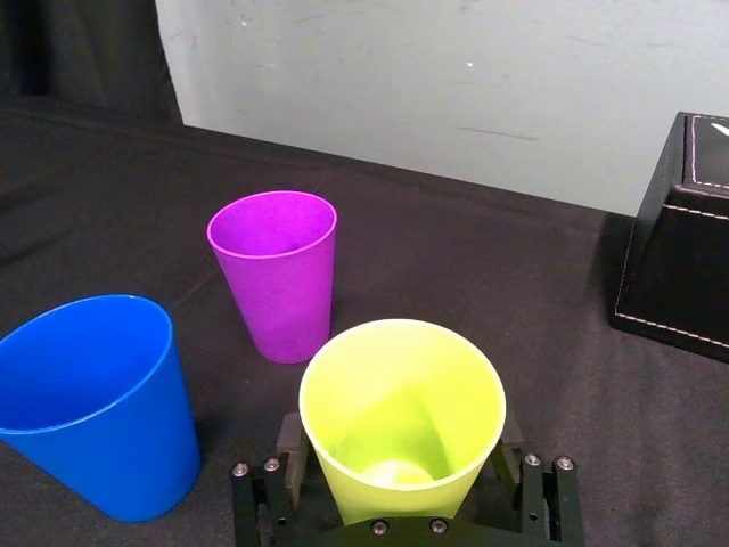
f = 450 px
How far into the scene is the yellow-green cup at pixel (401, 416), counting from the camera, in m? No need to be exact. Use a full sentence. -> The depth of the yellow-green cup at pixel (401, 416) is 0.18 m.
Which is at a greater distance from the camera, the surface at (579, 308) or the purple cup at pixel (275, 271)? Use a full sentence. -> Seen from the camera, of the surface at (579, 308) and the purple cup at pixel (275, 271) the further one is the surface at (579, 308).
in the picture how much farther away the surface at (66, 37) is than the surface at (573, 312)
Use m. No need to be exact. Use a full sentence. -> The distance from the camera to the surface at (66, 37) exceeds that to the surface at (573, 312) by 0.44 m.
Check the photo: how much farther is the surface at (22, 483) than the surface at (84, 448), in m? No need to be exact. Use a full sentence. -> Along the viewing axis, the surface at (22, 483) lies beyond the surface at (84, 448) by 0.06 m.
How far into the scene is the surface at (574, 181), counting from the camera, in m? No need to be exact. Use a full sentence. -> From where the picture was taken, the surface at (574, 181) is about 0.63 m away.
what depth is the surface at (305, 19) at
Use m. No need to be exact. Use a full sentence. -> The surface at (305, 19) lies at roughly 0.70 m from the camera.
